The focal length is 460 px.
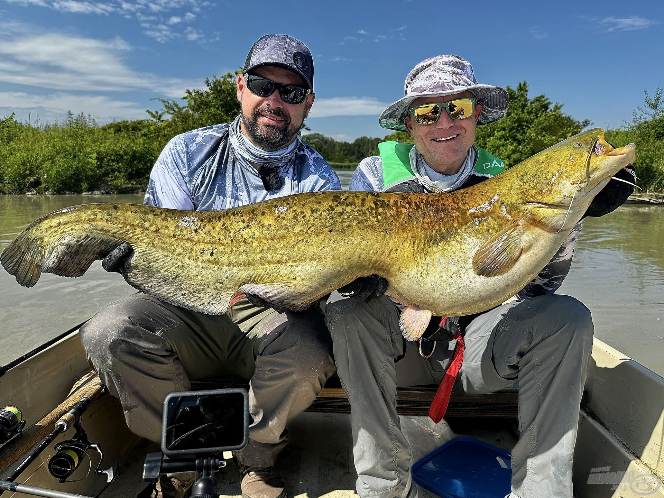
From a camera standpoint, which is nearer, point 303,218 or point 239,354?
point 303,218

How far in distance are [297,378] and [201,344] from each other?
75 centimetres

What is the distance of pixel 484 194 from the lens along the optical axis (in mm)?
2658

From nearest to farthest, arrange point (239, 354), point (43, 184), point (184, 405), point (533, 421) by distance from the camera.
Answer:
1. point (184, 405)
2. point (533, 421)
3. point (239, 354)
4. point (43, 184)

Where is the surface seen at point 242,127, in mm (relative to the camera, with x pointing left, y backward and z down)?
(718, -3693, -980)

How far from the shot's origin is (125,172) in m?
42.0

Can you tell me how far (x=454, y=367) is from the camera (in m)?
2.78

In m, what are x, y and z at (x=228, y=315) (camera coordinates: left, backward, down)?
(0.71, -3.13, 0.45)

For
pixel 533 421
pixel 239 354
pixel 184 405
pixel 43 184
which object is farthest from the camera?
pixel 43 184

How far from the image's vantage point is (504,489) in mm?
2871

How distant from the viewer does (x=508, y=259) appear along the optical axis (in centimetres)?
246

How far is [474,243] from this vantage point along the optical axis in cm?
254

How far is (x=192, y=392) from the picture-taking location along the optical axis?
1.98 meters

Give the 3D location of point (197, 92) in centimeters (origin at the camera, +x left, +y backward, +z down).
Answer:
(1115, -3812, -1299)

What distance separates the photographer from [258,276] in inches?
99.5

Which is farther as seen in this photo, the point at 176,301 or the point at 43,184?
the point at 43,184

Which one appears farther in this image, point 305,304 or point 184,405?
point 305,304

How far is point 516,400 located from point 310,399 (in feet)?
4.89

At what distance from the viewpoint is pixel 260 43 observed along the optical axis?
11.9 ft

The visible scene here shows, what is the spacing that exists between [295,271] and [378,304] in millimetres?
560

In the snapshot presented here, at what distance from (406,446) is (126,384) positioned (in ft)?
5.35

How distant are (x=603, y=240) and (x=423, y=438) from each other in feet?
48.0

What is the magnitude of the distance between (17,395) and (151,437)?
93cm
